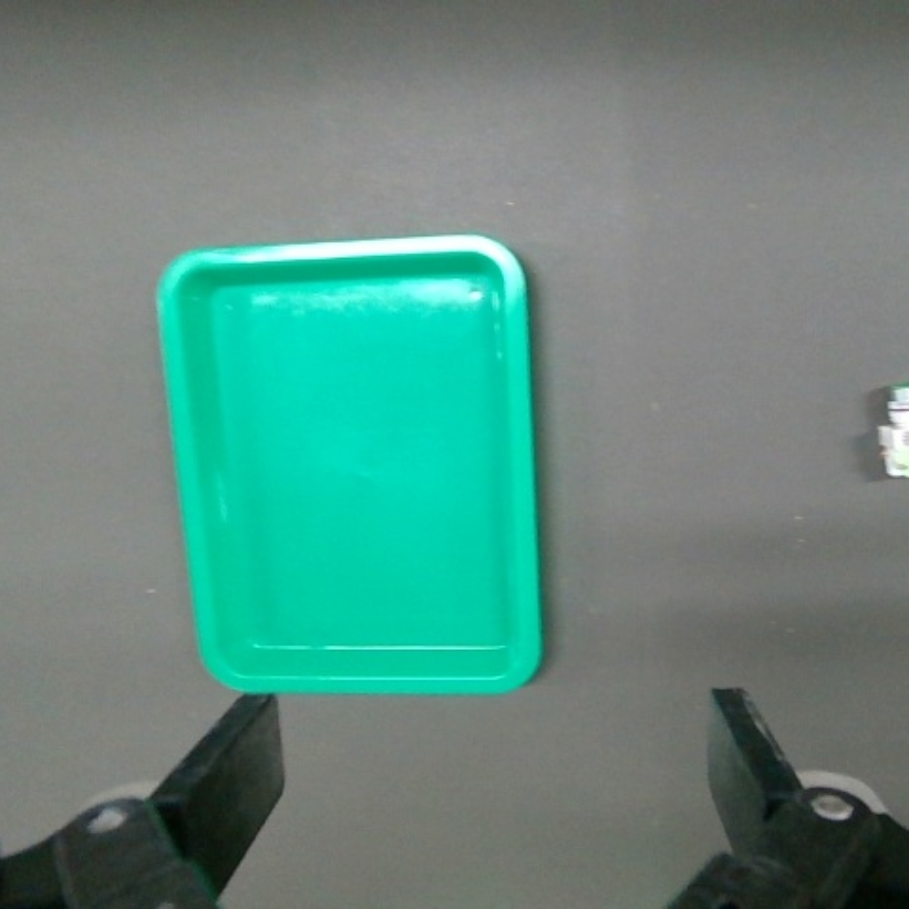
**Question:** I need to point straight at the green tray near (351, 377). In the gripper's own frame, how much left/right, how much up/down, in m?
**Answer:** left by 0.133; up by 0.091

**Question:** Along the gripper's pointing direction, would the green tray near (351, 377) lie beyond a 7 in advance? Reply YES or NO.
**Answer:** YES

